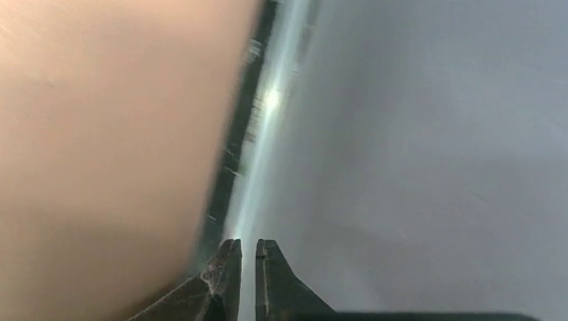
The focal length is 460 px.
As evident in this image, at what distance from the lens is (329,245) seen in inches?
12.48

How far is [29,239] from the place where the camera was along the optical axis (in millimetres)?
289

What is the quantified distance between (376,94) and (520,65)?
0.100 meters

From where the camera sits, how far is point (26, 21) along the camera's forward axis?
27.2 cm

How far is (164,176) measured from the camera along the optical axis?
32.2 cm

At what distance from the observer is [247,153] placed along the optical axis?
1.143 ft

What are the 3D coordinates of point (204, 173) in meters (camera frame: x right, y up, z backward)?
(-0.058, -0.010, -0.334)

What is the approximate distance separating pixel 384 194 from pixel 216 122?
0.130 meters

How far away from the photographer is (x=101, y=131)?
300mm

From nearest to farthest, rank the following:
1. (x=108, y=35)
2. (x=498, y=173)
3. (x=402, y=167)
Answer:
(x=498, y=173) < (x=402, y=167) < (x=108, y=35)

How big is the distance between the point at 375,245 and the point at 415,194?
4.2cm

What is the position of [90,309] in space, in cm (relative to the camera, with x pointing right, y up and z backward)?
(-13.7, -10.5, -31.3)

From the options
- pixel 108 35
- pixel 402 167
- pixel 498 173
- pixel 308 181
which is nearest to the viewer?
pixel 498 173

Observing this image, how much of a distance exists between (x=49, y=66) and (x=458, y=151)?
0.242 metres

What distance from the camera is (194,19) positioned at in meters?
0.314

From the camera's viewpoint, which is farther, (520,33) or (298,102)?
(298,102)

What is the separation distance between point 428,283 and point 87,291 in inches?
8.87

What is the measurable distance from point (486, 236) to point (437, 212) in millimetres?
32

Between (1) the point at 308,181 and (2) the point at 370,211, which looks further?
(1) the point at 308,181

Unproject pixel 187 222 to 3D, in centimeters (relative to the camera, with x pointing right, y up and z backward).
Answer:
(-7.1, -4.5, -33.4)

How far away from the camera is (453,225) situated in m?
0.231

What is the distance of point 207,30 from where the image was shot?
320 mm

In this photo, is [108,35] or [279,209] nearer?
[108,35]
